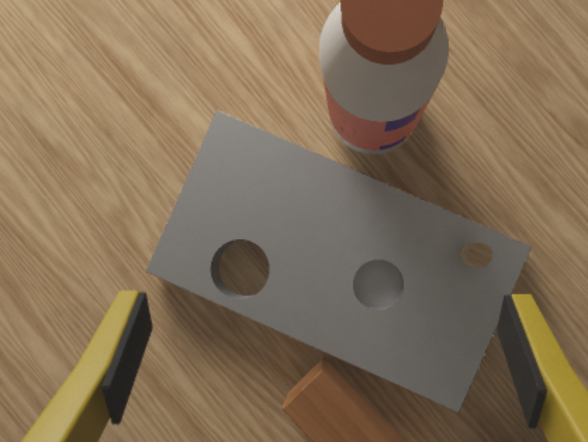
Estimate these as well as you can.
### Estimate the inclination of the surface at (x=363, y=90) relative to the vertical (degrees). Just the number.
20

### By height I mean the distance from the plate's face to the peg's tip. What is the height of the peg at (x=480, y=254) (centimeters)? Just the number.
1.7

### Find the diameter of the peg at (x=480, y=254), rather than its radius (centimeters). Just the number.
1.2

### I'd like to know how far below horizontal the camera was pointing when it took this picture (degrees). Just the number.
84

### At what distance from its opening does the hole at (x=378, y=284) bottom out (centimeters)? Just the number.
1.2

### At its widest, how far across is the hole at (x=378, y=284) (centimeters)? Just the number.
2.5

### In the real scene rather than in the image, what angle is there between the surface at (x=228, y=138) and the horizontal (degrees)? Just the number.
0

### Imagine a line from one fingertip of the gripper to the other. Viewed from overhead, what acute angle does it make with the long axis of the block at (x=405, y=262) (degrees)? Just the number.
23

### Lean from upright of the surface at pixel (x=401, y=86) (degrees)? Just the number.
20

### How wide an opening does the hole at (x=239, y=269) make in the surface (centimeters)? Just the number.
3.0

